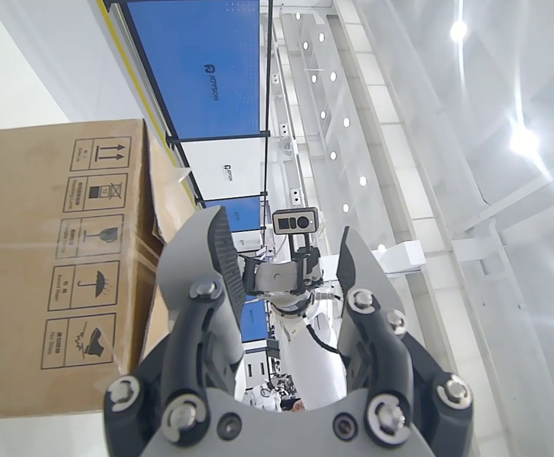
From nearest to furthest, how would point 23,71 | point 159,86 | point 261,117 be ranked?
point 23,71
point 159,86
point 261,117

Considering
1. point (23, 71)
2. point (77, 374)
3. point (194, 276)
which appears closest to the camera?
point (194, 276)

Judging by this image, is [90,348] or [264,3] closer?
[90,348]

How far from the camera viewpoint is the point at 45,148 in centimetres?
24.5

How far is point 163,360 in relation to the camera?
0.078 metres

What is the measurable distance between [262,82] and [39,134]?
2739 mm

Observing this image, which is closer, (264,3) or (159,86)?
(264,3)

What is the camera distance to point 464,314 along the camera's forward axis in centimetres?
502.5

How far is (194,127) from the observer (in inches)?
121.48

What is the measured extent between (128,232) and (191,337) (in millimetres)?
176

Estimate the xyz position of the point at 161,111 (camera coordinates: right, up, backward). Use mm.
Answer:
(-1182, 1200, -2839)

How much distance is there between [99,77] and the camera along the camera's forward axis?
1716mm

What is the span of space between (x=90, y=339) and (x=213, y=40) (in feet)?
8.561

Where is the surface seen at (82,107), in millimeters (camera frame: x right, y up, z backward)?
(-1061, 659, -1504)

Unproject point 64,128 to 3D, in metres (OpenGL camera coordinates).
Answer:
(-0.195, 0.092, -0.253)

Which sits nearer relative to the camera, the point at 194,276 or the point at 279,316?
the point at 194,276

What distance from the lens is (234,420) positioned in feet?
0.197

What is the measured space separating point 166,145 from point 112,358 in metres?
3.269

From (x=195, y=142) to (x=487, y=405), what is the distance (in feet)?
21.131

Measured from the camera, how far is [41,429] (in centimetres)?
29.1

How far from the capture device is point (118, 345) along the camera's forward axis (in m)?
0.190

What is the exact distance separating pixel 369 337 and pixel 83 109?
1926mm

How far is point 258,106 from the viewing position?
2.914m
